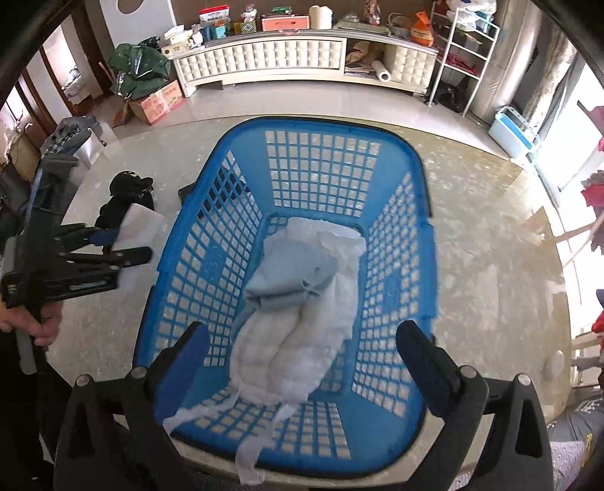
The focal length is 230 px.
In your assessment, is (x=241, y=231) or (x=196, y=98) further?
(x=196, y=98)

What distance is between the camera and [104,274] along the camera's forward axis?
126 mm

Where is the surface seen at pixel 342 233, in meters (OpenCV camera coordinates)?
(0.040, -0.026, 0.233)

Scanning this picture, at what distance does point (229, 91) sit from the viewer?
3.802ft

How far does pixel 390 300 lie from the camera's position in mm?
174

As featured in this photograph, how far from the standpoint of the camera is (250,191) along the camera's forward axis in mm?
234

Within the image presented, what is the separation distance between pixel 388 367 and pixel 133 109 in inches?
75.76

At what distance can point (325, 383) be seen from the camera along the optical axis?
0.206 meters

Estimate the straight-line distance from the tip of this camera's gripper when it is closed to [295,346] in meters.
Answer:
0.058

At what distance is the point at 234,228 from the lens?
21.7 centimetres

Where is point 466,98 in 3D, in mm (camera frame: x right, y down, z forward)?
(1127, -1110, 992)

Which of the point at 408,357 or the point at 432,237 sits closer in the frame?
the point at 408,357

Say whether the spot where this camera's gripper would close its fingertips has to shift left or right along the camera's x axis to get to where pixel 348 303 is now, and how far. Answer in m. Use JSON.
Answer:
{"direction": "right", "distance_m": 0.039}

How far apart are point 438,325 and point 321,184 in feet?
0.687

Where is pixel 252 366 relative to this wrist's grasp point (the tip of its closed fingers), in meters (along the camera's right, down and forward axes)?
(-0.042, 0.050, 0.041)

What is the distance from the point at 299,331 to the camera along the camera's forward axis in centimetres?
17.8

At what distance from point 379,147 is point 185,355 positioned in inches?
8.34

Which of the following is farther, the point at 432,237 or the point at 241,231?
the point at 241,231

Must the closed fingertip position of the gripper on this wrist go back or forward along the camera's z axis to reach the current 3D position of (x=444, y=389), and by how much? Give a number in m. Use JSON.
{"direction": "back", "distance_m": 0.069}

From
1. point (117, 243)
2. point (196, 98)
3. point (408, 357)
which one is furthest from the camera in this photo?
point (196, 98)

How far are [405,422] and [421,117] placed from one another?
147.7cm

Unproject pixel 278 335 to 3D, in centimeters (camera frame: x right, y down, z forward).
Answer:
(-2.0, 6.1, 17.6)

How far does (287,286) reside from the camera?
173 mm

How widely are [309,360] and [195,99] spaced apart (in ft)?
5.560

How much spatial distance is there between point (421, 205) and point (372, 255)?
0.335 ft

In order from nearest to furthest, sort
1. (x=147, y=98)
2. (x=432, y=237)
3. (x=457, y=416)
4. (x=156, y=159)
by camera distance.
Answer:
(x=457, y=416) → (x=432, y=237) → (x=156, y=159) → (x=147, y=98)

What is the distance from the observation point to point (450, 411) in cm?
5.3
